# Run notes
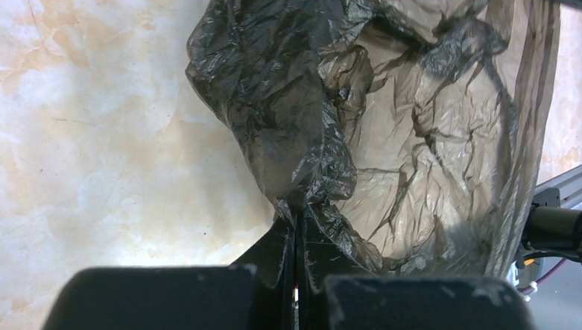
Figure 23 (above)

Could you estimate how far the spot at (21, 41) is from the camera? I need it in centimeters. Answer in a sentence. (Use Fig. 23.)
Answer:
Looking through the camera, the spot at (21, 41) is about 17 cm away.
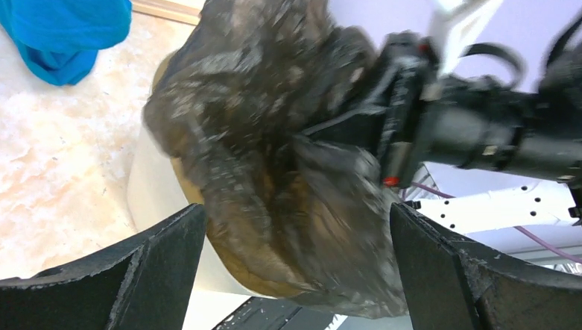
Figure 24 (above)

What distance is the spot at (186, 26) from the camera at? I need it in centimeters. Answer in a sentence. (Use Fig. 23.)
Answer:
Measured from the camera, the spot at (186, 26) is 21 cm away.
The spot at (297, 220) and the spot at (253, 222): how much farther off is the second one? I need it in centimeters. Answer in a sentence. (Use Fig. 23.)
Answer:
The difference in camera distance, the spot at (253, 222) minus the spot at (297, 220), is 12 cm.
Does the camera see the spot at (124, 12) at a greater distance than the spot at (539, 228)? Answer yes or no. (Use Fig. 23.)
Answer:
No
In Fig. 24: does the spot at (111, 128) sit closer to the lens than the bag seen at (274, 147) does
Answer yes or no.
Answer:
No
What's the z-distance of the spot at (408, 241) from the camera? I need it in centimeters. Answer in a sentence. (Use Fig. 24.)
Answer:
Looking through the camera, the spot at (408, 241) is about 12 cm away.
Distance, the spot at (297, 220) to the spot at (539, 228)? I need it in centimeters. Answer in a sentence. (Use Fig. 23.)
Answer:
The vector from the spot at (297, 220) to the spot at (539, 228) has a length of 45 cm.
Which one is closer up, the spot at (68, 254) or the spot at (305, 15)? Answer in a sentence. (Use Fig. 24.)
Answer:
From the camera's viewpoint, the closer of the spot at (68, 254) and the spot at (305, 15) is the spot at (305, 15).
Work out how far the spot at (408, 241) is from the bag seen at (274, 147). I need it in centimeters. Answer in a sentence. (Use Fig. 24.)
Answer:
The segment joining the spot at (408, 241) and the bag seen at (274, 147) has a length of 13 cm.
